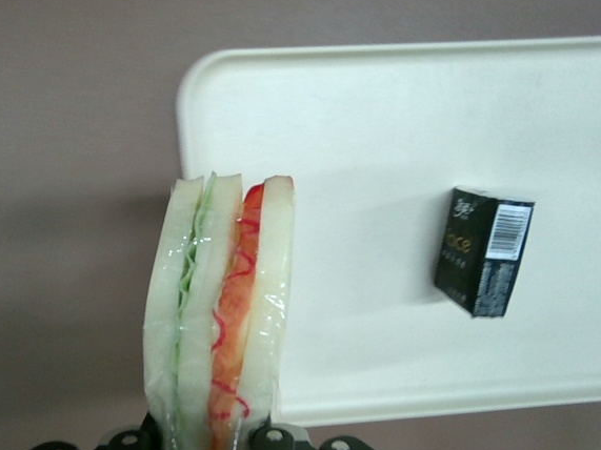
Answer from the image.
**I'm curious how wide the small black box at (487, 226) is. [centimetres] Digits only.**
5.1

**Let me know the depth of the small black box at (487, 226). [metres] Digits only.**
0.240

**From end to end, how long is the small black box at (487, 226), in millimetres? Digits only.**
72

